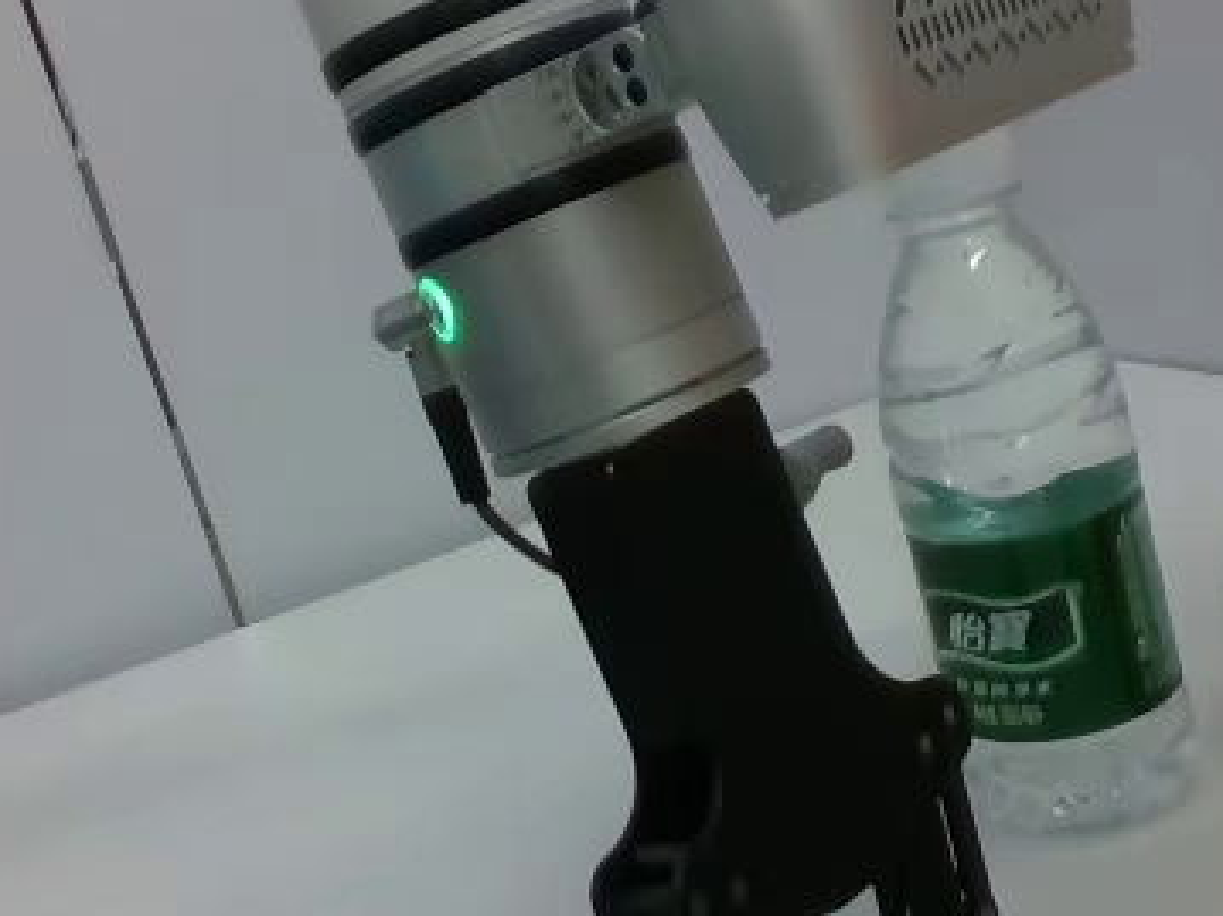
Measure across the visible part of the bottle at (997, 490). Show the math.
Real size ≈ 5.7 cm
Endpoints: (902, 510), (1135, 462)
Size in pixels = √((1135 - 902)² + (510 - 462)²) = 238 px
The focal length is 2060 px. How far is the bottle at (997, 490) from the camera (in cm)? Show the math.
Depth = focal length · real size / size in pixels = 2060 · 5.7 / 238 = 49.3 cm
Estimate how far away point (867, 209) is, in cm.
100.6
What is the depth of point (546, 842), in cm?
60.5
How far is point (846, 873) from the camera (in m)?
0.375
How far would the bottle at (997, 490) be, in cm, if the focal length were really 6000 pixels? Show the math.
Depth = focal length · real size / size in pixels = 6000 · 5.7 / 238 = 143.7 cm
